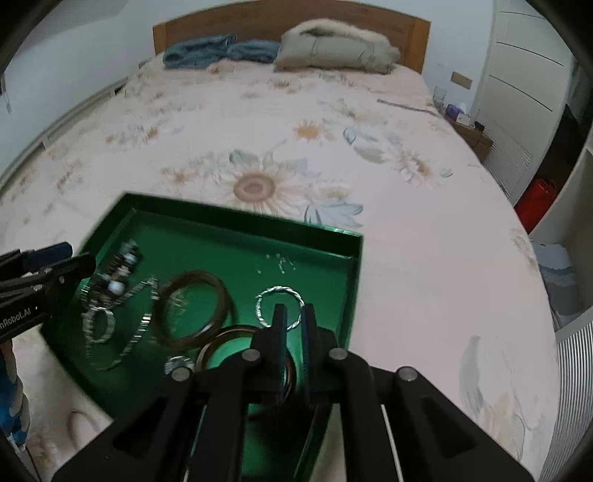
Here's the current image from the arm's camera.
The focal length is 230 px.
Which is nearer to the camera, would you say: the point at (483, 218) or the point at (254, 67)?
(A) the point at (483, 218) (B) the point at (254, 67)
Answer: (A) the point at (483, 218)
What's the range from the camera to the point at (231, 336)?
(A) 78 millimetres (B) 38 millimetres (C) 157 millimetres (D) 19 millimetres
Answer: (C) 157 millimetres
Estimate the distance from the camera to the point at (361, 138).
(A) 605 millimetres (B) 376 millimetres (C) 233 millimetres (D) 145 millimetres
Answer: (B) 376 millimetres
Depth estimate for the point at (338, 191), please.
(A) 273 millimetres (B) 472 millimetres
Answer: (A) 273 millimetres
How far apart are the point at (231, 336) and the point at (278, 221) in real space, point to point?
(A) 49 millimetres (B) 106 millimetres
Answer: (B) 106 millimetres
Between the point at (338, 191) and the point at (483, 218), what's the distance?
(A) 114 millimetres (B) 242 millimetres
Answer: (B) 242 millimetres
